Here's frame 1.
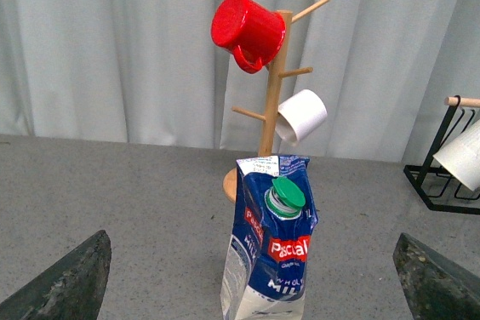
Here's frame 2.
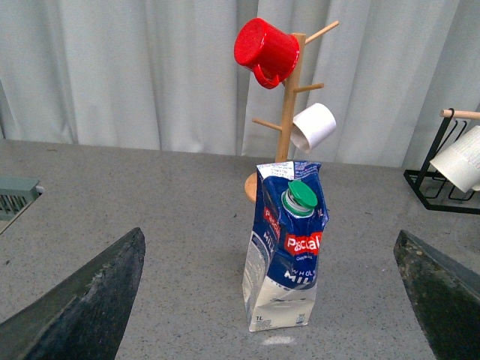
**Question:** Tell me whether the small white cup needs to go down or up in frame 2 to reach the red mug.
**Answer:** up

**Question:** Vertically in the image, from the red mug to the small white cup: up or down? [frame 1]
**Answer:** down

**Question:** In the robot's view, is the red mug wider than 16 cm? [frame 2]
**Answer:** no

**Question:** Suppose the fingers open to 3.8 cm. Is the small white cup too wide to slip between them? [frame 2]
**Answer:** yes

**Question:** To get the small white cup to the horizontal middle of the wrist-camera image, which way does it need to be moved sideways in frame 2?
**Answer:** left

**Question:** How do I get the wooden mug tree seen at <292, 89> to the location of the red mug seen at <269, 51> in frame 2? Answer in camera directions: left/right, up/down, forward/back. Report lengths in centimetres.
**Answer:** 4.5 left; 2.7 up; 7.4 back

